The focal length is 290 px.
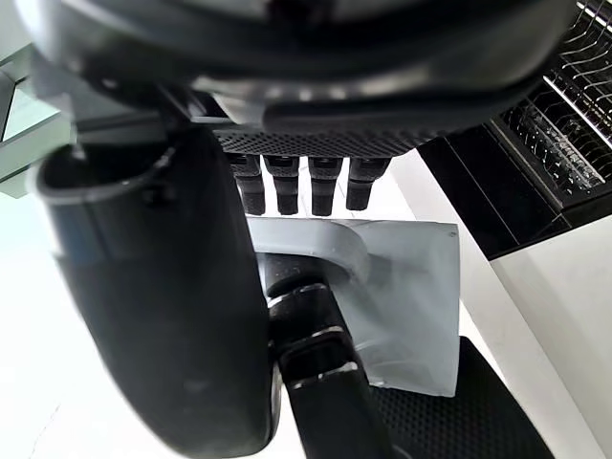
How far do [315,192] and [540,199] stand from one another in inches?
13.11

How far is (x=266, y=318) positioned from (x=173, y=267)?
1.12 inches

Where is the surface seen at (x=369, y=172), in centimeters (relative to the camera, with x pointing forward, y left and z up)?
(12.5, -2.6, 2.6)

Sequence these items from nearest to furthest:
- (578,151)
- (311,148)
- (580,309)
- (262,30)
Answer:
(262,30), (311,148), (580,309), (578,151)

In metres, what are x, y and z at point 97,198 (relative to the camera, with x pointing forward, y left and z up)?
(0.041, 0.030, 0.005)

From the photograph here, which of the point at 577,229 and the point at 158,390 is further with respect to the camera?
the point at 577,229

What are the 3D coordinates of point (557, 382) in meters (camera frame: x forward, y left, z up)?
(0.229, -0.199, -0.121)

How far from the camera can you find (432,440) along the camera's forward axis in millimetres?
105

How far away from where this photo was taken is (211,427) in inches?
2.54

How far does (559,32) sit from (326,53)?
43mm

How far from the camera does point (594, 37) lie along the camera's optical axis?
399 mm

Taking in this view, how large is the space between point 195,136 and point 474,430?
0.428 ft

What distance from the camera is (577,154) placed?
35.5cm

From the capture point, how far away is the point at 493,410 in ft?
0.352

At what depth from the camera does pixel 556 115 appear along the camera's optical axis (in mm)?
386

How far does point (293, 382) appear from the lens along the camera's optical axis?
7.0cm

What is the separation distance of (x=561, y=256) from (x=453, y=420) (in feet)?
0.931

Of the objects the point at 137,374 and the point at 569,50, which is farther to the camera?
the point at 569,50

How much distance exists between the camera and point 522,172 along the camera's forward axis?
36.8 centimetres

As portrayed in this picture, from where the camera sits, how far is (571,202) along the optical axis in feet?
1.079

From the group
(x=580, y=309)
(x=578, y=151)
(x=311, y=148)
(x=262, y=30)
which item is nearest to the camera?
(x=262, y=30)

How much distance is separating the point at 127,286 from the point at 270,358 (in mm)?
39

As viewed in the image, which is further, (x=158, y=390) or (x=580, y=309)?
(x=580, y=309)
